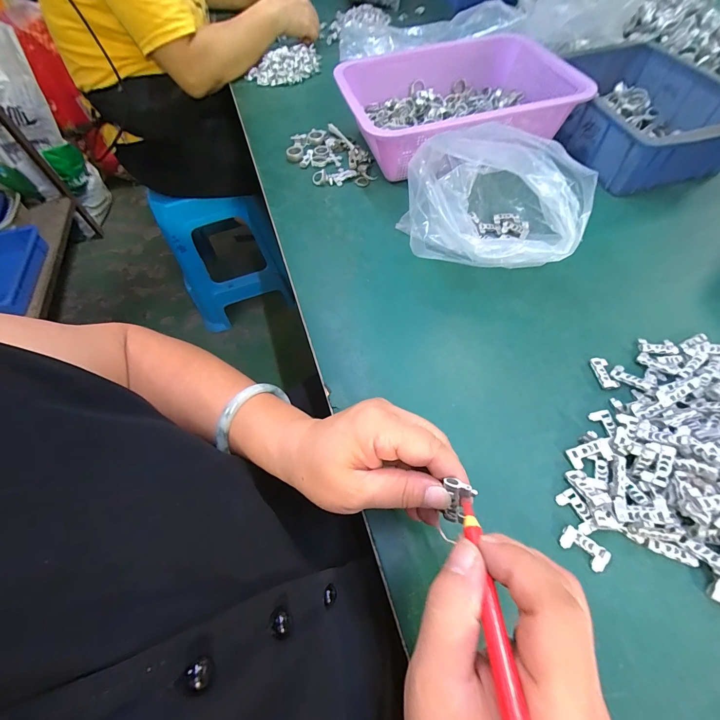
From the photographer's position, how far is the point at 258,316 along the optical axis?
1260 mm

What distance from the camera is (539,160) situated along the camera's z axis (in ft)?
1.097

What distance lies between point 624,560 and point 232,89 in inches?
33.88

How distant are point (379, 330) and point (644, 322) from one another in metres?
0.265

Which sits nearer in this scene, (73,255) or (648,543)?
(648,543)

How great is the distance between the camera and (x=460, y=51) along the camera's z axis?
1.718ft

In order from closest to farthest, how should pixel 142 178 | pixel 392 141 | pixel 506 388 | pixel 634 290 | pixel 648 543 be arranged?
pixel 648 543 < pixel 506 388 < pixel 634 290 < pixel 392 141 < pixel 142 178

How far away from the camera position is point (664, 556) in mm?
237

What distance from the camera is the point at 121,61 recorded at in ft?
2.184

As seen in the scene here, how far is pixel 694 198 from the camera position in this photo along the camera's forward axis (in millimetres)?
433

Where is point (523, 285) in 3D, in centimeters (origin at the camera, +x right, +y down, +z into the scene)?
(17.9, -8.1, 37.2)

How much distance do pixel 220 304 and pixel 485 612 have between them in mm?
1216

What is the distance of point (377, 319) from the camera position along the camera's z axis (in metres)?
0.359

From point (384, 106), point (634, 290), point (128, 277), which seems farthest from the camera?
point (128, 277)

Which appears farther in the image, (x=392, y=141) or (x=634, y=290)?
(x=392, y=141)

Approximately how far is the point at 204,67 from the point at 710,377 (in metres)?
0.876

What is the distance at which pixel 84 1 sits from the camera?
56.6cm

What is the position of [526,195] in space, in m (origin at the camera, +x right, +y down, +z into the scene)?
(0.199, -0.197, 0.406)

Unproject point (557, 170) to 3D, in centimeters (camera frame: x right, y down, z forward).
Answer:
(18.4, -17.7, 31.7)

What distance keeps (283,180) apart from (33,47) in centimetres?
147.3

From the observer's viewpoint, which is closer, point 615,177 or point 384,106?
point 615,177

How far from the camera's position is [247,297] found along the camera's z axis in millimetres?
1193

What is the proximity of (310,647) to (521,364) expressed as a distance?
10.87 inches
